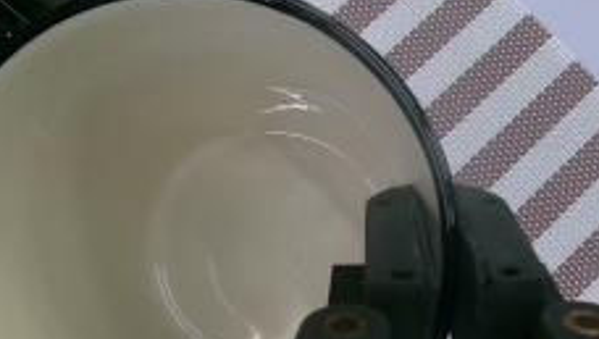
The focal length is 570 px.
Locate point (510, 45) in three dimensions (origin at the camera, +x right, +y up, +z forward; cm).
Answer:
(7.3, 4.2, 19.0)

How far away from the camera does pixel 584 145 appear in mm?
181

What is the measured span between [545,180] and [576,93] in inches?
1.27

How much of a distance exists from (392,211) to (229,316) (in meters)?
0.088

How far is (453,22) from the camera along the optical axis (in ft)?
0.635

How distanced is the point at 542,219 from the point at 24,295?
0.148 m

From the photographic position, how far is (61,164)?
0.104m

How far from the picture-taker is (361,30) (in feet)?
0.647

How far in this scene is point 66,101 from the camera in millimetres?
96

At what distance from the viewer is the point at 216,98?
12.8cm

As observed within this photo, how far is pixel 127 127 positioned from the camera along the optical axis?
0.117 meters

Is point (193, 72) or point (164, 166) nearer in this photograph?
point (193, 72)

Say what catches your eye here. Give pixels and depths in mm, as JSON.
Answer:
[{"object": "mug", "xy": [179, 240], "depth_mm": 166}]

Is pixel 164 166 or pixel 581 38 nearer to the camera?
pixel 164 166

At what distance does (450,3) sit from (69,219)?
142 millimetres

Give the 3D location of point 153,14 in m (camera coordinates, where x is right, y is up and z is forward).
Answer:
(-0.021, 0.022, 0.088)

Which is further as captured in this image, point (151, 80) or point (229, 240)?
point (229, 240)

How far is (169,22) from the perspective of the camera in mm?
91
